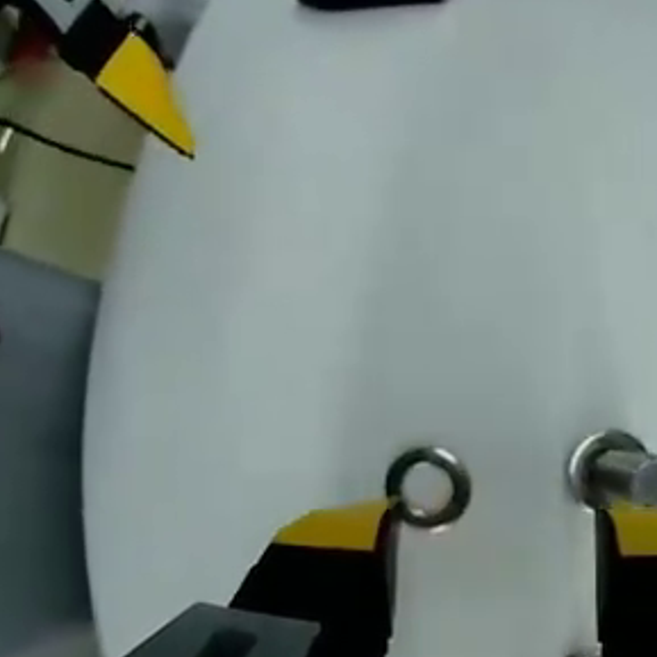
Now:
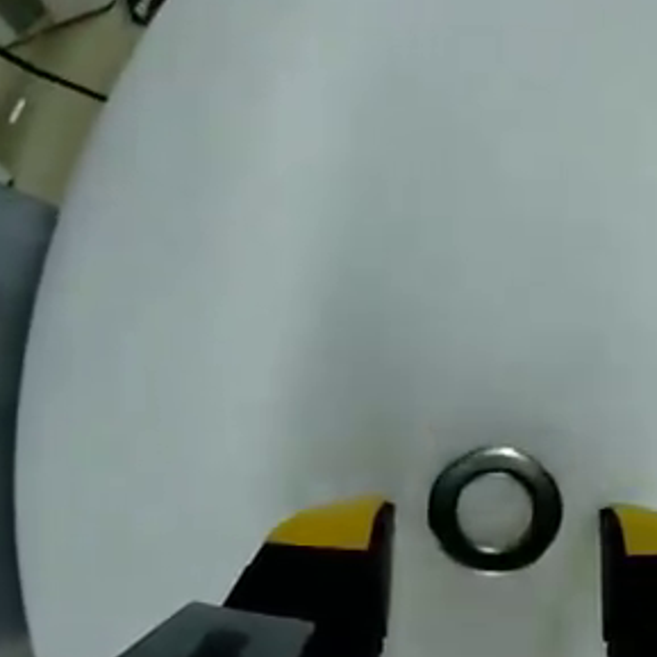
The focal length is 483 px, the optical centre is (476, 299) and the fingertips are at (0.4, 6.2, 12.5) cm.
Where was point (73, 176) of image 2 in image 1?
[112, 255]
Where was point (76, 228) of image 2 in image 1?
[117, 299]
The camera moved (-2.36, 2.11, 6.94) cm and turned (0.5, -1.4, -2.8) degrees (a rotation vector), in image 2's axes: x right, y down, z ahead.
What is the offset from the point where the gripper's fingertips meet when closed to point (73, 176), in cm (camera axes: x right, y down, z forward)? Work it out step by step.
In image 1: (112, 255)
Lens distortion: too large to triangulate
Estimated depth ≈ 15.6 cm
Right of the camera ≈ -18.2 cm
Down from the camera ≈ -5.6 cm
From the fingertips = (right, down, depth) - fingertips = (-18.2, -5.6, 15.6) - (0.4, 6.2, 12.5) = (-18.6, -11.8, 3.1) cm
Would the fingertips close on that exact spot? no
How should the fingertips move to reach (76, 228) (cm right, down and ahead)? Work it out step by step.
In image 1: (117, 299)
Lens distortion: too large to triangulate
Estimated depth ≈ 14.8 cm
Right of the camera ≈ -16.6 cm
Down from the camera ≈ -3.0 cm
From the fingertips = (right, down, depth) - fingertips = (-16.6, -3.0, 14.8) - (0.4, 6.2, 12.5) = (-17.0, -9.2, 2.3) cm
Would the fingertips close on that exact spot? no
